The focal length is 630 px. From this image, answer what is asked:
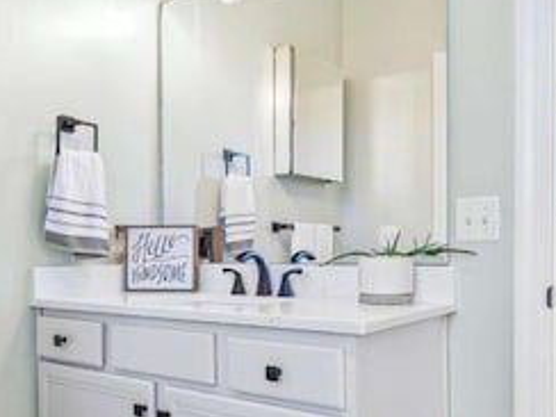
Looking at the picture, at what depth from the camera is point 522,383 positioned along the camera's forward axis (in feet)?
5.14

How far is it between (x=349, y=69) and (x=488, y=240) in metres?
0.71

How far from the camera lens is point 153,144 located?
239 centimetres

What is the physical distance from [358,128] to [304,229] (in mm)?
364

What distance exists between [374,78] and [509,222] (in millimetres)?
610

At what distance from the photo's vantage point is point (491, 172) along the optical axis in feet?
5.46

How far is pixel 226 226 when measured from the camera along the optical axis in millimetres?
2220

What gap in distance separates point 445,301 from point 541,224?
32 cm

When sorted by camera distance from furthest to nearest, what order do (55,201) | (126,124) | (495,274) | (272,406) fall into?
(126,124)
(55,201)
(495,274)
(272,406)

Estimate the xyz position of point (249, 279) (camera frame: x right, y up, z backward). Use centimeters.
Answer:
(-9, -24, -207)

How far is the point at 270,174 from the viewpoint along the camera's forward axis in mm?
2159

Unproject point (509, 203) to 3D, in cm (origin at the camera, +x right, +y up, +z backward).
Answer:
(60, 1, -163)

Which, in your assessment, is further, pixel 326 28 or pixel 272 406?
pixel 326 28

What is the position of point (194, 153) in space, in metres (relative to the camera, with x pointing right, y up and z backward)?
(-0.30, 0.19, -2.31)

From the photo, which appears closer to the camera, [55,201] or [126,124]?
[55,201]

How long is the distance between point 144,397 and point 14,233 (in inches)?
27.2

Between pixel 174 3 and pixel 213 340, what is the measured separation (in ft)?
4.69

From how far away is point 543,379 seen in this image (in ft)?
5.11

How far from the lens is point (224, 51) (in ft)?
7.48

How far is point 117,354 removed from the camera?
172 centimetres

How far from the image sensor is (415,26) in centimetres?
185

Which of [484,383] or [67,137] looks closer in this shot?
[484,383]

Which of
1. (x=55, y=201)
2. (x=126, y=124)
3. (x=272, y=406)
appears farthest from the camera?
(x=126, y=124)
